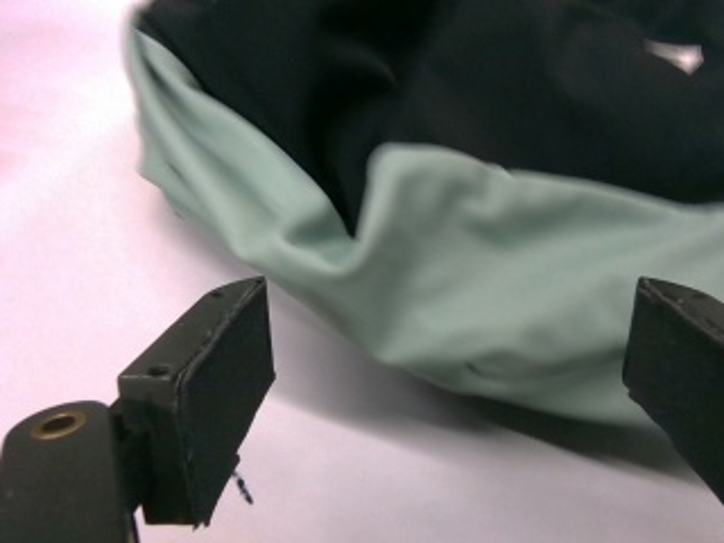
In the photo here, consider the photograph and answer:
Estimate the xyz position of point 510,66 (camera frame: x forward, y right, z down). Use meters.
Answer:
(0.195, 0.061, -0.084)

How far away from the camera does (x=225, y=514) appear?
0.138 metres

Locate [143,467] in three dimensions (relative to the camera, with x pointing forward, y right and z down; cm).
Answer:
(6.6, -2.8, 2.5)

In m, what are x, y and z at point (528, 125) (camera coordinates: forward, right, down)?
(0.189, 0.066, -0.058)

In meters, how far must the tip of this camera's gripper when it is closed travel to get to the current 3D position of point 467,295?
0.033

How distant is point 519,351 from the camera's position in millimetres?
123

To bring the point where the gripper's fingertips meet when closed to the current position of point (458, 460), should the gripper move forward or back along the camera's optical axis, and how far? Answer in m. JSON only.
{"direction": "forward", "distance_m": 0.026}

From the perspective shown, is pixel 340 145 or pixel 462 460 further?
pixel 340 145

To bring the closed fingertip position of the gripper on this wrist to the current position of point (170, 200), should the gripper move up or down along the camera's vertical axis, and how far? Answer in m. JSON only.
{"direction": "up", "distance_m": 0.032}

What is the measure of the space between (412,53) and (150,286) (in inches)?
5.39

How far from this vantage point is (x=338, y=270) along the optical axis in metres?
0.137

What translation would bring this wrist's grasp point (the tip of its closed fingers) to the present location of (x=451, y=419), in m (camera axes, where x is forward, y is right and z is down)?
(0.033, 0.008, 0.038)

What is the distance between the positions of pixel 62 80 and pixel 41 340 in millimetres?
157

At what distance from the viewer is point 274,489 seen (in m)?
0.140

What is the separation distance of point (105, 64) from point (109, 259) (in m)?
0.135

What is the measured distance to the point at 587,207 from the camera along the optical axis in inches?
6.13

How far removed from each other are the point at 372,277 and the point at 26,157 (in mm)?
187

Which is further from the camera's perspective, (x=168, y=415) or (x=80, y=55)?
(x=80, y=55)

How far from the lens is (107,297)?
0.183 metres

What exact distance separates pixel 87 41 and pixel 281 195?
0.205 metres

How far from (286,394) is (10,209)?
0.150 metres

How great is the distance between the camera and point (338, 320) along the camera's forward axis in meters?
0.142

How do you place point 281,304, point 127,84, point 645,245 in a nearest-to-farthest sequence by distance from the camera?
point 645,245 → point 281,304 → point 127,84

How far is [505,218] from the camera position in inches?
6.06

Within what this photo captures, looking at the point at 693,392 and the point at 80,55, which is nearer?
the point at 693,392

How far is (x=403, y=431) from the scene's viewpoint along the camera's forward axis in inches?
5.66

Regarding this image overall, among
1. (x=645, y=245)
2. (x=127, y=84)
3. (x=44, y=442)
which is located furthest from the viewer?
(x=127, y=84)
